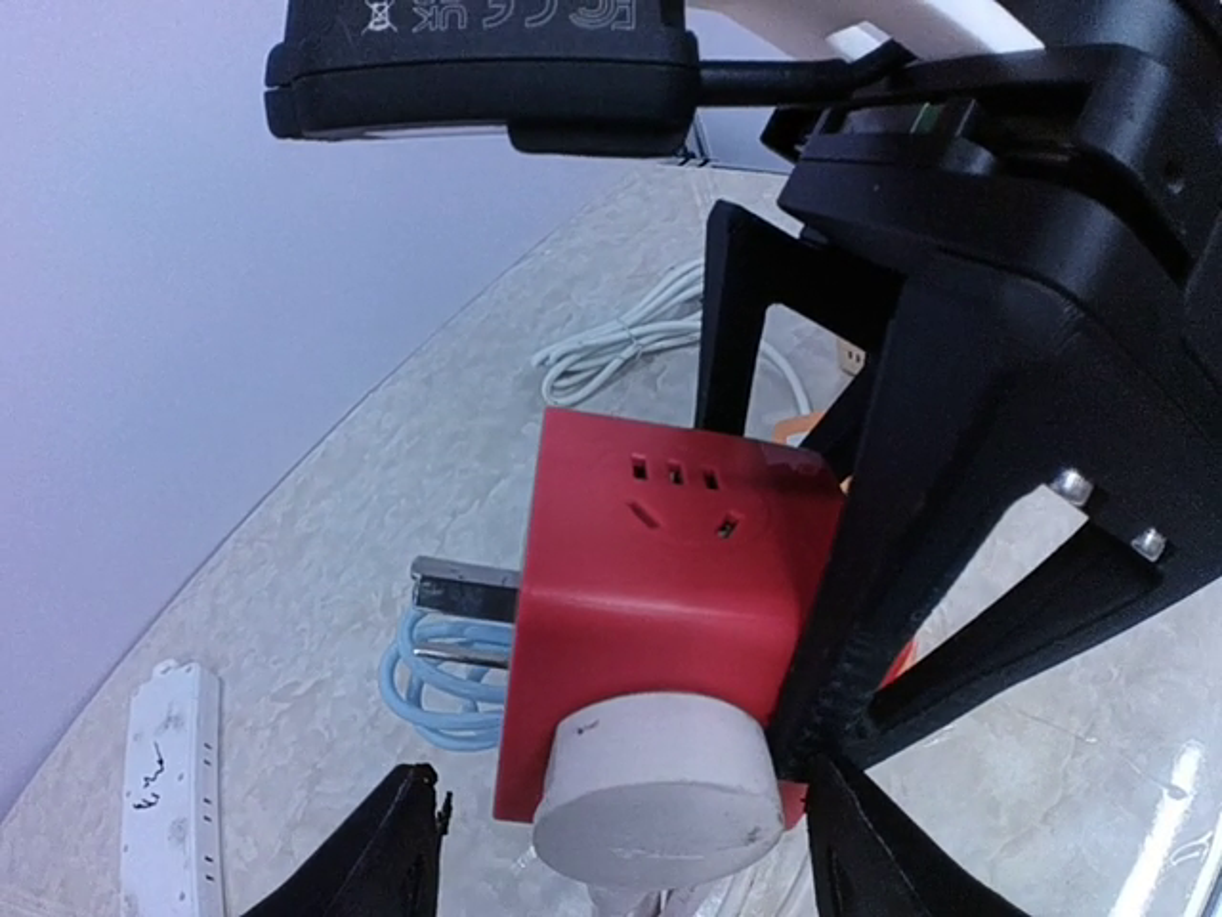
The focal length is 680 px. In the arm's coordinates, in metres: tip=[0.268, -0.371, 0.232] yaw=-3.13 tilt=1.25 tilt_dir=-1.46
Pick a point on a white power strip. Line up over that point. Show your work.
White power strip: pixel (172, 822)
Spot straight below the gripper: (621, 794)
Offset right in the picture ≈ -0.356 m
Offset up in the picture ≈ 0.036 m, ignoring height (the point only appears below the landing spot because of the viewpoint)
Picture right, in the arm's axes = (cos(yaw), sin(yaw)) = (cos(-3.13), sin(-3.13)) = (-1.000, -0.012)
Picture up, in the arm's axes = (-sin(yaw), cos(yaw)) = (0.012, -1.000)
Move = offset right × picture right + offset up × picture up = -0.356 × (-1.000, -0.012) + 0.036 × (0.012, -1.000) = (0.356, -0.032) m
Goal = tip + move = (0.268, -0.371) + (0.356, -0.032) = (0.624, -0.403) m
Distance to move = √(0.356² + (-0.032)²) = 0.357 m
Lined up already (within 0.02 m)? 0.357 ≥ 0.02, so no
